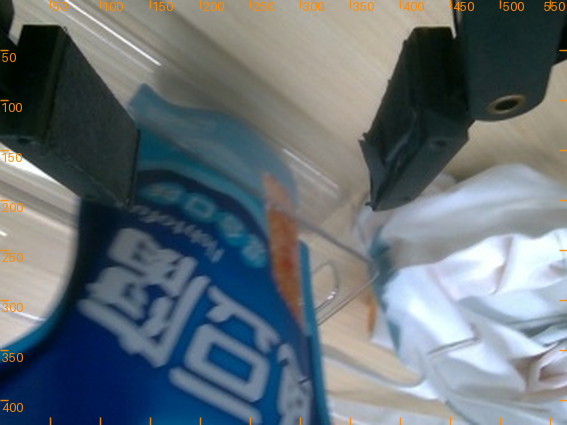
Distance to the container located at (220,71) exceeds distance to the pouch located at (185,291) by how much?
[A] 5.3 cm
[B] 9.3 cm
[B] 9.3 cm
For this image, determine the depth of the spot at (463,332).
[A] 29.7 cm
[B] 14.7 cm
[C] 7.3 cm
[A] 29.7 cm
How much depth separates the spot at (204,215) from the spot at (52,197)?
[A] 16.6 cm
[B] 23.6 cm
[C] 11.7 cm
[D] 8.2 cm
[C] 11.7 cm
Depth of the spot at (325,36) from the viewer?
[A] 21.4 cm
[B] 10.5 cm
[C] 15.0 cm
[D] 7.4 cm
[A] 21.4 cm
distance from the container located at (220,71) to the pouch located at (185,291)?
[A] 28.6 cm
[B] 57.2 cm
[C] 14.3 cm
[C] 14.3 cm
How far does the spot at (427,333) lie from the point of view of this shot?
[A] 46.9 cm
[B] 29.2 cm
[B] 29.2 cm
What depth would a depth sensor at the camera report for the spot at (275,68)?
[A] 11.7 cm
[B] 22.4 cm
[B] 22.4 cm
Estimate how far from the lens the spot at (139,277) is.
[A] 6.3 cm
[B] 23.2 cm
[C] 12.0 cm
[C] 12.0 cm
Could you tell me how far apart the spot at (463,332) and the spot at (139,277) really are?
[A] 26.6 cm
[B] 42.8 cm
[A] 26.6 cm
